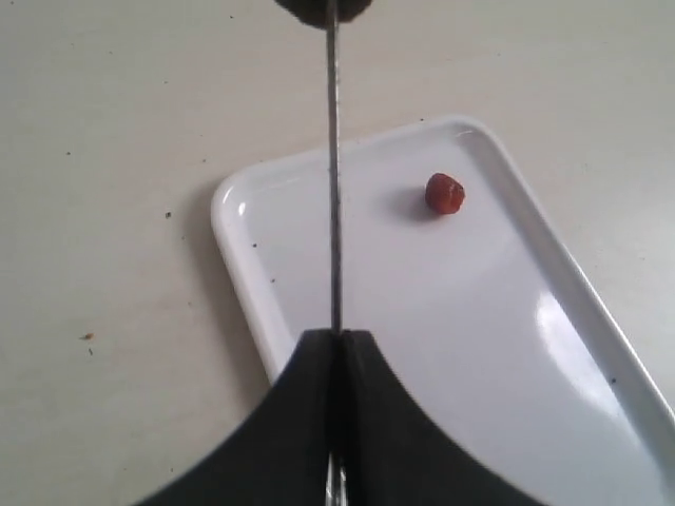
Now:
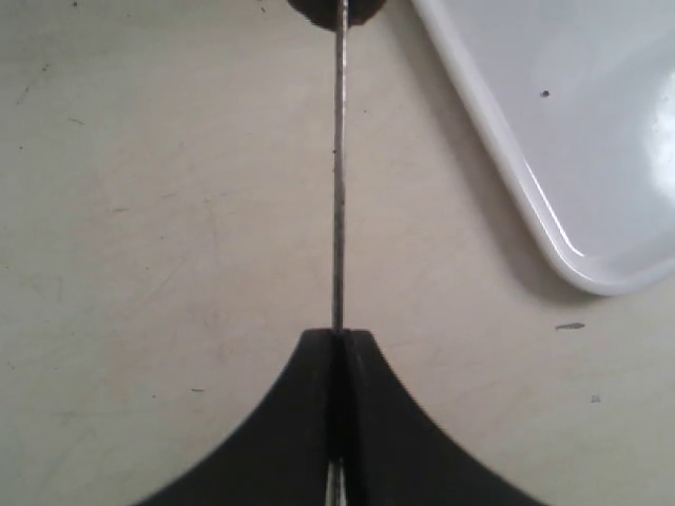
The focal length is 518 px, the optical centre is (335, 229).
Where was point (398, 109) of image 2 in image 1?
hidden
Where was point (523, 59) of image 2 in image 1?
hidden
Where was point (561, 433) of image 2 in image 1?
out of view
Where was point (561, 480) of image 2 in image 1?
out of view
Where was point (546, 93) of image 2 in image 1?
hidden
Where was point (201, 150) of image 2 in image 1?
out of view
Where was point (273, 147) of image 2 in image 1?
out of view
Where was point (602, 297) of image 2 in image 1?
out of view
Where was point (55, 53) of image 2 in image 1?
out of view
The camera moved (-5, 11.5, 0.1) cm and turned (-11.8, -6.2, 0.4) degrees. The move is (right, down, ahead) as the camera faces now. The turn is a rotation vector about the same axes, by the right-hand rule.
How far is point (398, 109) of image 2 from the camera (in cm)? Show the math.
In image 1: hidden, so can't triangulate
Depth by eye ≈ 25.3 cm
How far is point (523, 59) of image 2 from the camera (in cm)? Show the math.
In image 1: hidden, so can't triangulate
Depth by eye ≈ 26.7 cm
